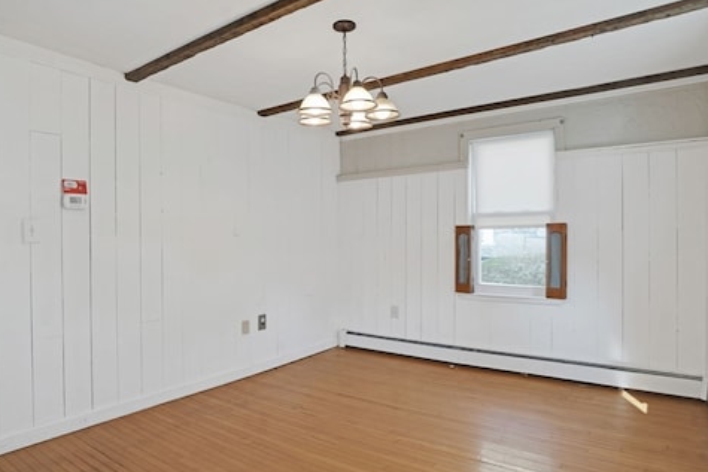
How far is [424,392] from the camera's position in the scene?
4.12m

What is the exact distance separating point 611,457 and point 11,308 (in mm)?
3898

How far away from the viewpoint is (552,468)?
2.76 meters

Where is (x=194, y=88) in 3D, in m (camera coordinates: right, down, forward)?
(-1.41, -1.30, 4.02)

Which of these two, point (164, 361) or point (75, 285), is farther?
point (164, 361)

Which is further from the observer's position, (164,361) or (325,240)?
(325,240)

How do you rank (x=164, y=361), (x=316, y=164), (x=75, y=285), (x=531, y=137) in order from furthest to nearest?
(x=316, y=164), (x=531, y=137), (x=164, y=361), (x=75, y=285)

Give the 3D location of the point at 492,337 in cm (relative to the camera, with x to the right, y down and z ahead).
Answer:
(141, 104, 479)

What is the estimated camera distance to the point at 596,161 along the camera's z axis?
168 inches

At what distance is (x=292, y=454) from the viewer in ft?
9.60

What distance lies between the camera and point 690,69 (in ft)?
12.2

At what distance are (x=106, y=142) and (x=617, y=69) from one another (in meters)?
4.03

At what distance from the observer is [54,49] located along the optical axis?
3116 mm

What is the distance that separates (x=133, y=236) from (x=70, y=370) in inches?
42.1

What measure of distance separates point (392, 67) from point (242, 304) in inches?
104

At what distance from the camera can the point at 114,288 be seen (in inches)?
138

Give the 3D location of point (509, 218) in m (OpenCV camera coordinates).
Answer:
(1.56, -0.18, 4.73)

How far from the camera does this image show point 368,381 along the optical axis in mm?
4423

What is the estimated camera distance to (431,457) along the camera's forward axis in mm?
2879

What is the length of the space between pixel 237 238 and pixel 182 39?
6.64ft

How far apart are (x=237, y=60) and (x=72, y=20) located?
1.08 meters

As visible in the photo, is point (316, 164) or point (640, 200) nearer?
point (640, 200)

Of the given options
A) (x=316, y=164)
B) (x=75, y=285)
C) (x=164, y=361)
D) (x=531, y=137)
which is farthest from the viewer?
(x=316, y=164)
